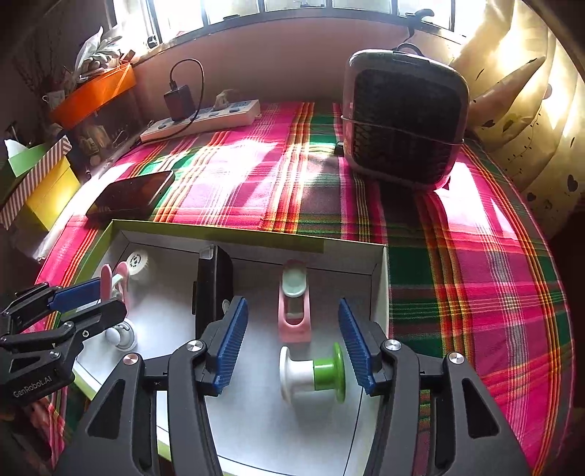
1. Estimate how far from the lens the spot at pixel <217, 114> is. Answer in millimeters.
~333 millimeters
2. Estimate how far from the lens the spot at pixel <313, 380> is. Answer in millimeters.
~95 millimeters
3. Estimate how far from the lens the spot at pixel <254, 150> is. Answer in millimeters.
~276 millimeters
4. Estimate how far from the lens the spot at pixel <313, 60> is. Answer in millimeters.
~351 millimeters
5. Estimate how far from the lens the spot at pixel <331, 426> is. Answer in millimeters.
~97 millimeters
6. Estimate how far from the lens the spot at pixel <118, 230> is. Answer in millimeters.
~179 millimeters
